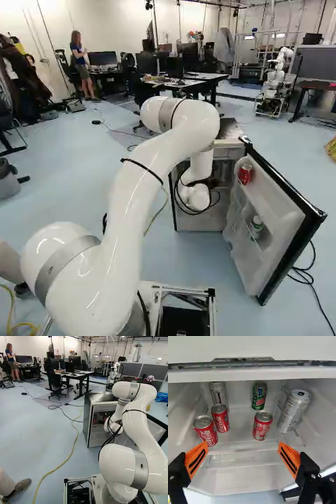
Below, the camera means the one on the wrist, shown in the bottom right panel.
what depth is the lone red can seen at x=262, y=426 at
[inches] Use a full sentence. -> From the viewpoint of this photo, the lone red can seen at x=262, y=426 is 11.0 in away.
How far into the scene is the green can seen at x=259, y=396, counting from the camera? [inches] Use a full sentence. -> In this image, the depth of the green can seen at x=259, y=396 is roughly 16.1 in.
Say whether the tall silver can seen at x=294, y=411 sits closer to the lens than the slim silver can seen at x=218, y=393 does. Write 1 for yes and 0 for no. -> 1
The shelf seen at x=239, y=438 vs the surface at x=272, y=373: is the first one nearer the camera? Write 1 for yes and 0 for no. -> 0
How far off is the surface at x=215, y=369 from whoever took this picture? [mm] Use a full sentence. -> From the viewpoint of this photo, the surface at x=215, y=369 is 132 mm away.
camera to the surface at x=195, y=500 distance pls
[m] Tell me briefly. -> The depth of the surface at x=195, y=500 is 0.459 m.
